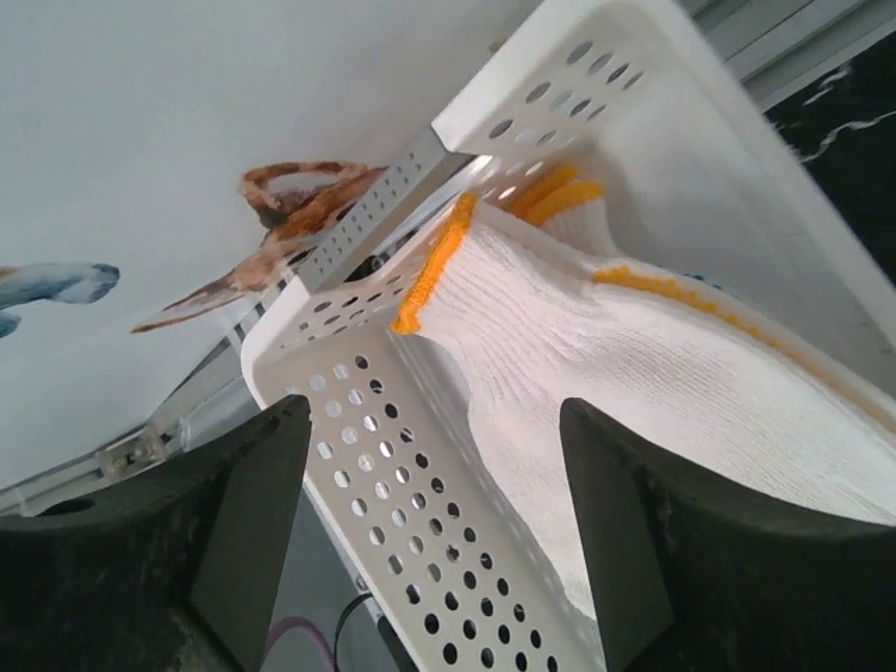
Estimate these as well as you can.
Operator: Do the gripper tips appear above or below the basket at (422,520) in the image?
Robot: In the image, the gripper tips are above the basket at (422,520).
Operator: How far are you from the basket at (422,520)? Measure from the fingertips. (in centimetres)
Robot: Looks like 13.4 cm.
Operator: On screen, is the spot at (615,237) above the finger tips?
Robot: Yes.
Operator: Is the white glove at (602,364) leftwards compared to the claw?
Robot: No.
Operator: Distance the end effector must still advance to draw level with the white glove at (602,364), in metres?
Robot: 0.042 m or so.
